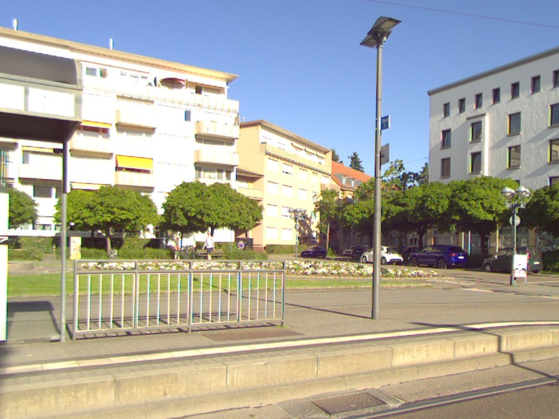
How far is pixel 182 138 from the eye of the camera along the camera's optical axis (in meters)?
52.6

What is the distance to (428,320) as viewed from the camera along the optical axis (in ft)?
24.0

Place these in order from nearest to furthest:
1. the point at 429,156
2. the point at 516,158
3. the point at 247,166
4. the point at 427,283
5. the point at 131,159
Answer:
the point at 427,283, the point at 516,158, the point at 131,159, the point at 429,156, the point at 247,166

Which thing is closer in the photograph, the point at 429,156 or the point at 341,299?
the point at 341,299

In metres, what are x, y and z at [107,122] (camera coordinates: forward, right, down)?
(48.49, -15.80, -7.64)

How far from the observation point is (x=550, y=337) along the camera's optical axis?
709 centimetres

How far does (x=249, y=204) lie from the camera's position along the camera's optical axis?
38127 mm

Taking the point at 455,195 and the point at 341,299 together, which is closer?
the point at 341,299

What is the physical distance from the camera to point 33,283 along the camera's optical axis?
1386cm

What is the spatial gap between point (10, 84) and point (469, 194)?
34195 millimetres

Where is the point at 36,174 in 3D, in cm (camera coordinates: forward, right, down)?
(4601, -2118, -286)

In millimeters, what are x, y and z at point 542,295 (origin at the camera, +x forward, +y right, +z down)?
(14580, 7776, 2425)

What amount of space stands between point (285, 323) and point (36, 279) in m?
10.4

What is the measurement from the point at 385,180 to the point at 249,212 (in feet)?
89.8

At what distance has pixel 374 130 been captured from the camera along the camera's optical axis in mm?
8440

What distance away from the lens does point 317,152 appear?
262 ft

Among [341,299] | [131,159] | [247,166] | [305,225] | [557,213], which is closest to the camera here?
[341,299]

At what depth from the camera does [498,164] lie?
156 feet

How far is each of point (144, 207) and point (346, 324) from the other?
92.8 ft

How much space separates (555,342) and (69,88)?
6660mm

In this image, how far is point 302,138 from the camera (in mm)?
75426

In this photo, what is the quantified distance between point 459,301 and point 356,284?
5.87 meters

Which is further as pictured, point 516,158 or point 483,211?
point 516,158
